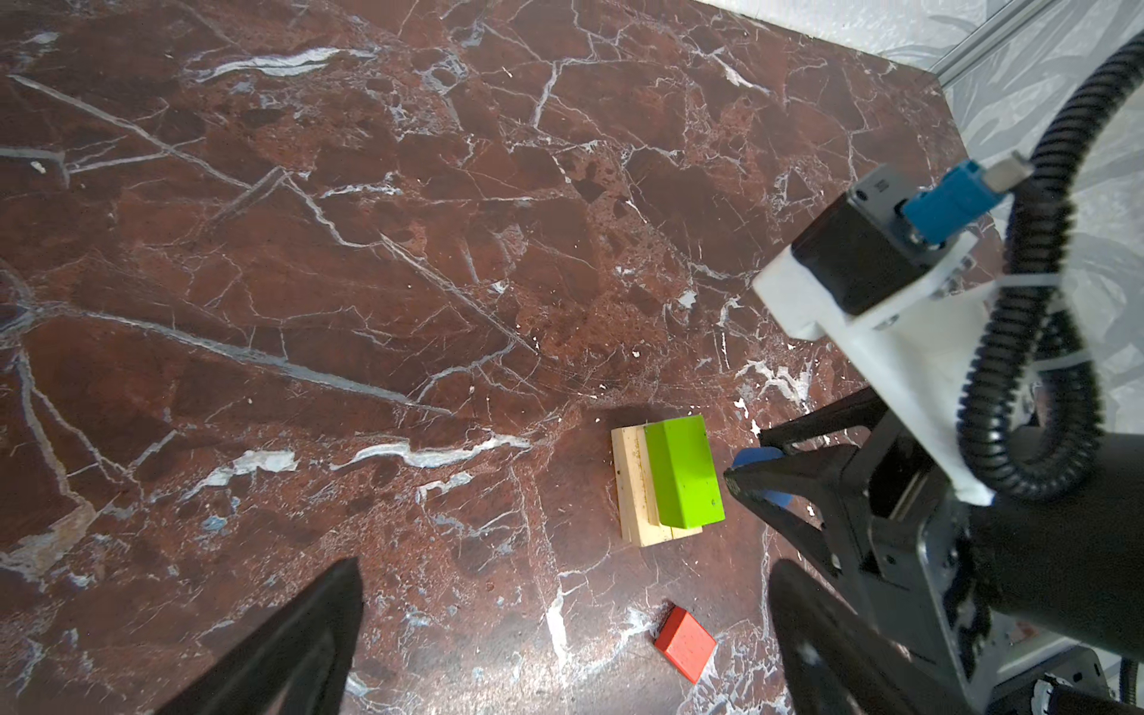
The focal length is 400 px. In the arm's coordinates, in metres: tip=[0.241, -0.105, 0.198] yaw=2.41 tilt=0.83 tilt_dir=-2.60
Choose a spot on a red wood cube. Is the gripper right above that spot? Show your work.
Red wood cube: pixel (685, 642)
Spot straight below the gripper: (476, 531)
Error right in the image ~ 0.145 m
Error up in the image ~ -0.070 m
Image right, in the arm's axes = (cos(yaw), sin(yaw)) = (cos(2.41), sin(2.41)) = (-0.744, 0.668)
Image up, in the arm's axes = (-sin(yaw), cos(yaw)) = (-0.668, -0.744)
Move = error right * image right + error up * image up = 0.145 * (-0.744, 0.668) + (-0.070) * (-0.668, -0.744) = (-0.061, 0.149) m
New position = tip + move = (0.241, -0.105) + (-0.061, 0.149) = (0.180, 0.044) m
Distance to move = sqrt((-0.061)**2 + 0.149**2) = 0.161 m
Lined up (within 0.02 m)? 0.161 >= 0.02, so no
